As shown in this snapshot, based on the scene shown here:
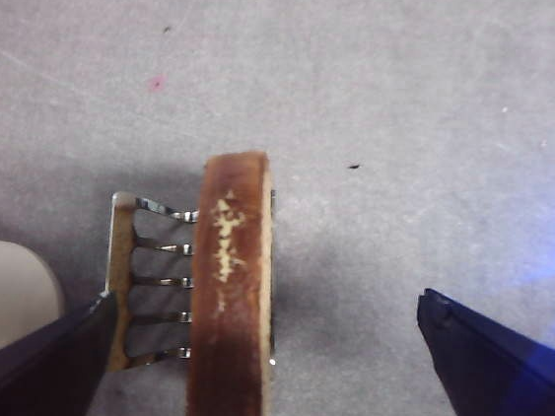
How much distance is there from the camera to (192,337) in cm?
10.6

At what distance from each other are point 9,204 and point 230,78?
6.36 inches

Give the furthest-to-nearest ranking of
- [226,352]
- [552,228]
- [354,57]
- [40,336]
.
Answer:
1. [354,57]
2. [552,228]
3. [226,352]
4. [40,336]

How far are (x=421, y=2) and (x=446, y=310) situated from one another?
0.23 meters

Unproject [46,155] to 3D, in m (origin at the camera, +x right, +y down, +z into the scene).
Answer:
(-0.148, -0.034, 0.287)

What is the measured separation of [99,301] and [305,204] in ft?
0.53

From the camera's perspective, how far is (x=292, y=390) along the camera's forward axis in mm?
237

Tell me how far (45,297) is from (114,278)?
5.8cm

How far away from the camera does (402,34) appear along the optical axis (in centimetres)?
26.5

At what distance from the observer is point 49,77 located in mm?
297

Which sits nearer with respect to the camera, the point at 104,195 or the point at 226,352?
the point at 226,352

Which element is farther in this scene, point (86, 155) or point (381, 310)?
point (86, 155)

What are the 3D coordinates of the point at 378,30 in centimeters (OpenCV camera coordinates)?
(5.9, -10.5, 26.8)

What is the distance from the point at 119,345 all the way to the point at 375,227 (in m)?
0.14

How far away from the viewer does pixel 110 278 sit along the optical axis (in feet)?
0.64

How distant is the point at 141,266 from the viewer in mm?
263

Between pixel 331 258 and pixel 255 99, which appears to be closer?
pixel 331 258

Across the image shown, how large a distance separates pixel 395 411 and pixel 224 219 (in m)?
0.06

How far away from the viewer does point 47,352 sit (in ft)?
0.25

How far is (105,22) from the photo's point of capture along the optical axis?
11.77 inches

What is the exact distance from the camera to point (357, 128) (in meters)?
0.26

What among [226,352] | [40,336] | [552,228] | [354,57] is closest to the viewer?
[40,336]

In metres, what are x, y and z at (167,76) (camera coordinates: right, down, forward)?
(-0.070, -0.083, 0.284)
